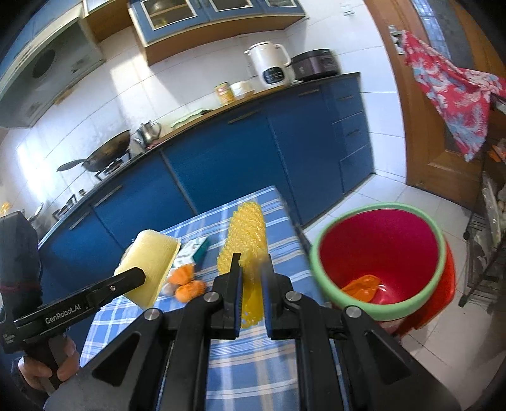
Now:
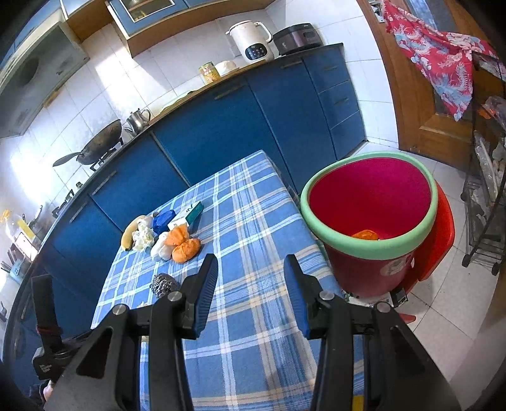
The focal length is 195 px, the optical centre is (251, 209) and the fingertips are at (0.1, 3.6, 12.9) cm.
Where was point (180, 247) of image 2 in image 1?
[184, 288]
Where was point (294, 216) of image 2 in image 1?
[305, 272]
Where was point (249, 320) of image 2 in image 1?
[253, 373]
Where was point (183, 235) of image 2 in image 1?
[188, 275]
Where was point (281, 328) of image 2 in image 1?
[285, 383]
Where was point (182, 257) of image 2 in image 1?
[186, 298]
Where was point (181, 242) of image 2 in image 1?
[185, 282]
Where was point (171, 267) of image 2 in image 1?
[174, 304]
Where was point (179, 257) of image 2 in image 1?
[183, 297]
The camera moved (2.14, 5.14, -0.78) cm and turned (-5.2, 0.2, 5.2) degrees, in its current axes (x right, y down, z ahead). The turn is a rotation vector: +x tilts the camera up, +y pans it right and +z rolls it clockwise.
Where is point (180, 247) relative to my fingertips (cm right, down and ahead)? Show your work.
In image 1: (184, 288)
Lens distortion: too large to triangulate
Depth ≈ 32.8 cm
Right of the camera ≈ -12.8 cm
Down from the camera ≈ 6.9 cm
From the fingertips = (right, down, depth) − fingertips = (-12.8, 6.9, 32.8) − (0.1, 3.6, 12.9) = (-12.9, 3.3, 19.9) cm
Would the fingertips close on that exact spot? no
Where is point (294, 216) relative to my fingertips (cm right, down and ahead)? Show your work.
In image 1: (305, 272)
Lens distortion: too large to triangulate
Depth ≈ 29.0 cm
Right of the camera ≈ 6.6 cm
Down from the camera ≈ 1.0 cm
From the fingertips = (right, down, depth) − fingertips = (6.6, 1.0, 29.0) − (0.1, 3.6, 12.9) = (6.5, -2.6, 16.1) cm
Would the fingertips close on that exact spot? no
